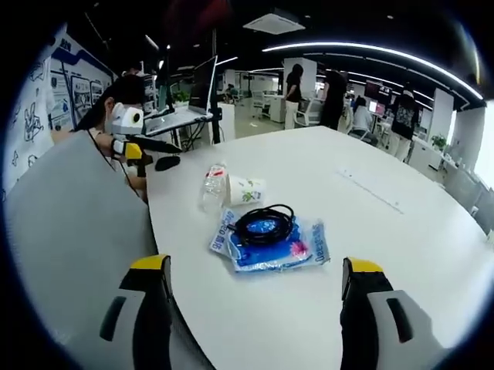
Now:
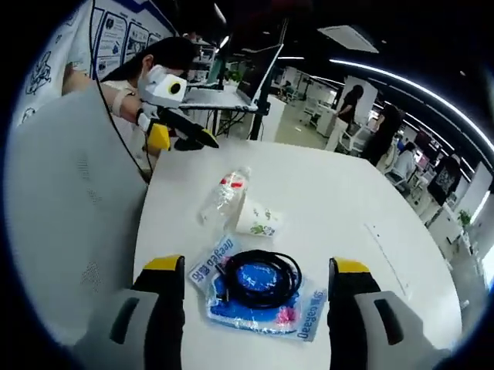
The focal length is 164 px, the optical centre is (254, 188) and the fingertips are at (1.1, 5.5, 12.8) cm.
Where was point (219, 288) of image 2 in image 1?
[237, 241]
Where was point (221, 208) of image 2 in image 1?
[214, 190]
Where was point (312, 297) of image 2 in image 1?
[312, 230]
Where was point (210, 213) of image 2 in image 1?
[206, 199]
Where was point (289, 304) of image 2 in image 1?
[295, 238]
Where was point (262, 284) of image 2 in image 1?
[268, 228]
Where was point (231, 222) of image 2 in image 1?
[226, 201]
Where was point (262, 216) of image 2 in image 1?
[247, 185]
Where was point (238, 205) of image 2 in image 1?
[226, 188]
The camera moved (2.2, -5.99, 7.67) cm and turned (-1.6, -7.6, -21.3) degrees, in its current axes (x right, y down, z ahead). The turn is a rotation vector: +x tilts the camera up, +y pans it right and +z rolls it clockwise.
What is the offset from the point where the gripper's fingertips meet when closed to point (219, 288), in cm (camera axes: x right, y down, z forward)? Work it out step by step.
Same point in image 1: (237, 241)
Lens distortion: too large to triangulate
Estimated depth: about 17.6 cm
Right of the camera: about -4.4 cm
Down from the camera: about 12.7 cm
Offset = (right, down, depth) - fingertips = (-4.4, 12.7, 17.6) - (1.1, 5.5, 12.8) = (-5.5, 7.2, 4.8) cm
Would closing now pinch that exact spot? no
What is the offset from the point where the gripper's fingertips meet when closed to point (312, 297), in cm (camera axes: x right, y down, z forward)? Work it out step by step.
Same point in image 1: (312, 230)
Lens distortion: too large to triangulate
Estimated depth: about 20.9 cm
Right of the camera: about 9.4 cm
Down from the camera: about 17.8 cm
Offset = (right, down, depth) - fingertips = (9.4, 17.8, 20.9) - (1.1, 5.5, 12.8) = (8.3, 12.3, 8.1) cm
Would closing now pinch that exact spot? no
